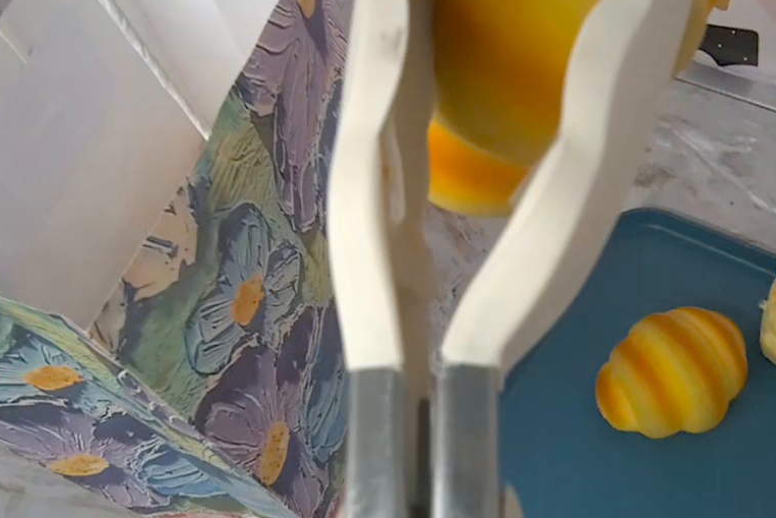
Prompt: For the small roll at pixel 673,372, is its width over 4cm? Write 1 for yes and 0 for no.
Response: 1

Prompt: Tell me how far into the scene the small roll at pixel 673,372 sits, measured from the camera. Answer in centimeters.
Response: Its depth is about 38.4cm.

